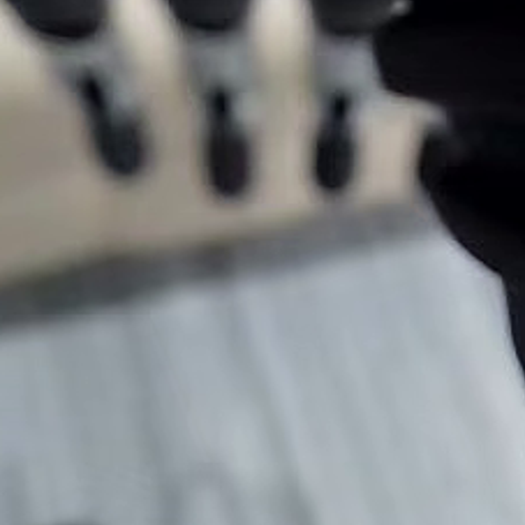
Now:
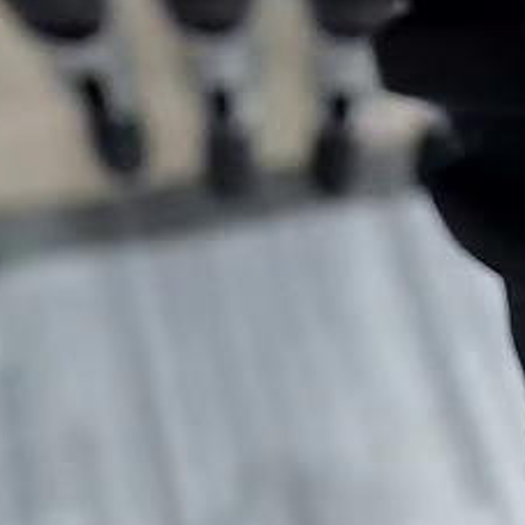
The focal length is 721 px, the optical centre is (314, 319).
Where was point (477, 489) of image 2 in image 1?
out of view
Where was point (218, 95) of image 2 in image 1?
on the gripper
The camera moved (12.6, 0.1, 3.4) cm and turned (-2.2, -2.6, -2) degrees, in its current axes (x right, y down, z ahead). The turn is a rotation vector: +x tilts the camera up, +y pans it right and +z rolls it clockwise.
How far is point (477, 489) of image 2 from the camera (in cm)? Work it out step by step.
In image 1: out of view, so can't triangulate
Estimated depth ≈ 60.1 cm
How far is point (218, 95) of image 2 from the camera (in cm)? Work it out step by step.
In image 1: it moves with the camera, so can't triangulate
Estimated depth ≈ 16.2 cm
